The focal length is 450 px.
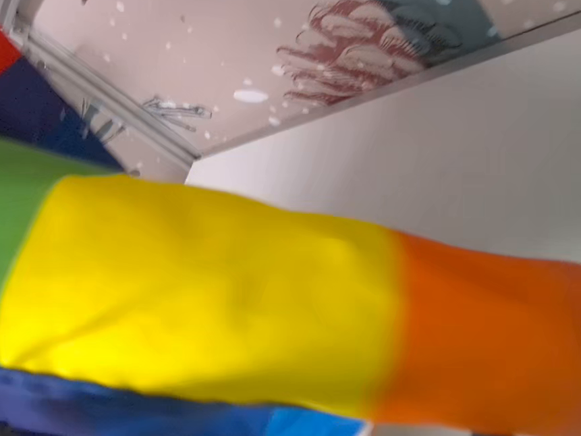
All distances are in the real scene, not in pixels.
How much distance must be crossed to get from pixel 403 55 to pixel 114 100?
22.08 inches

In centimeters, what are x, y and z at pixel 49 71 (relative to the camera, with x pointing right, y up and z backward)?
(-44.0, 25.1, -77.1)

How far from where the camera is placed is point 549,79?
39.0cm

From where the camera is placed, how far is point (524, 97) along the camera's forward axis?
15.77 inches

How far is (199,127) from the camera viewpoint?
86.2 centimetres

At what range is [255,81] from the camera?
68.2 cm

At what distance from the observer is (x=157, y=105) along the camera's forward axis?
0.840m

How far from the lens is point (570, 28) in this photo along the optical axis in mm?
406

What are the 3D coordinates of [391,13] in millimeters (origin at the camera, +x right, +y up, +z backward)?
(108, 213, -502)

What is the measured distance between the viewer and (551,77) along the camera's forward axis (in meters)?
0.391

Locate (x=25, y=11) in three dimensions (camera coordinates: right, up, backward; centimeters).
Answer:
(-44.1, 32.2, -69.2)

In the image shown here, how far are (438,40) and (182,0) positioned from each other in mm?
332

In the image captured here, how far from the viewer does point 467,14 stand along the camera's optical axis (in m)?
0.471

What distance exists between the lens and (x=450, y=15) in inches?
18.77
